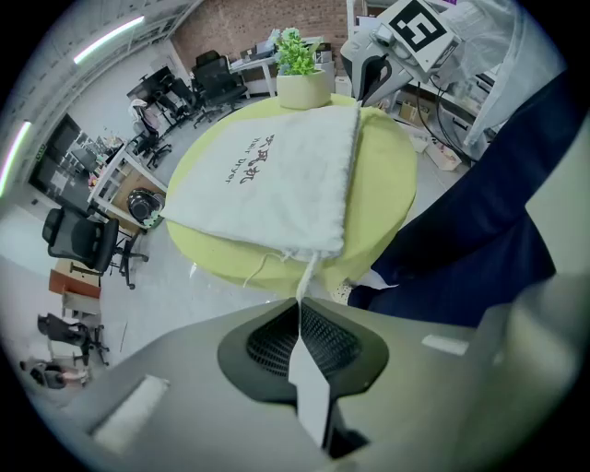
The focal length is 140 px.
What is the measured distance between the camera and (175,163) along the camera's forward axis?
5.181ft

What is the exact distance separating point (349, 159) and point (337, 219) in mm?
84

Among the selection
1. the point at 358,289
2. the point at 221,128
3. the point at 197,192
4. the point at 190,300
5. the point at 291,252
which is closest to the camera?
the point at 291,252

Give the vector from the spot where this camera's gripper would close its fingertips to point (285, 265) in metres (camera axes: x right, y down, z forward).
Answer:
(-0.020, -0.020, 0.024)

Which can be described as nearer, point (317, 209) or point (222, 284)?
point (317, 209)

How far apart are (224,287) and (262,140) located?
88.8 cm

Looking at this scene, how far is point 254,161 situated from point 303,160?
72mm

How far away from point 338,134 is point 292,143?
2.52 inches

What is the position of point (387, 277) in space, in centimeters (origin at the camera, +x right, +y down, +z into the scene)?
(46.4, 23.8, 62.6)

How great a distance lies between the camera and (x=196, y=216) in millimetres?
165

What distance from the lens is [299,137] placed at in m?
0.176

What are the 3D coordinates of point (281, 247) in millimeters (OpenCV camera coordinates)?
(-15, 15, 129)

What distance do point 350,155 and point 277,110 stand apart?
25.7cm

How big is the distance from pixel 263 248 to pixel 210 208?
94 millimetres

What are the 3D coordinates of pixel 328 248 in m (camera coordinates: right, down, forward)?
(0.028, 0.015, 0.122)

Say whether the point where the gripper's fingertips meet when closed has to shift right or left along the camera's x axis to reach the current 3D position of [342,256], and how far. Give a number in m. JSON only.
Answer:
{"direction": "right", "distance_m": 0.035}

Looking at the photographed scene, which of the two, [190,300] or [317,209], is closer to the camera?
[317,209]

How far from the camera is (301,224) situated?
5.09 inches

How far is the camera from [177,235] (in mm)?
171

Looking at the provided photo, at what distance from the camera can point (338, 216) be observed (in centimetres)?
12.3

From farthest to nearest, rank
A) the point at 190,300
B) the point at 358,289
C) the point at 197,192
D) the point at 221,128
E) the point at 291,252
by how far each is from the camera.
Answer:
the point at 190,300 → the point at 358,289 → the point at 221,128 → the point at 197,192 → the point at 291,252

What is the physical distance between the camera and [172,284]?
2.792 ft

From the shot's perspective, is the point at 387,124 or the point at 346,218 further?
the point at 387,124

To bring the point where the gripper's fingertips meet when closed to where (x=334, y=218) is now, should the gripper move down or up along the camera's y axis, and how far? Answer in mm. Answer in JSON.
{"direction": "up", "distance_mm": 65}

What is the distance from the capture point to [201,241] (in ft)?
0.520

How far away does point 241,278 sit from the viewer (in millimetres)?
141

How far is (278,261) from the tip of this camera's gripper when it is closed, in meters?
0.044
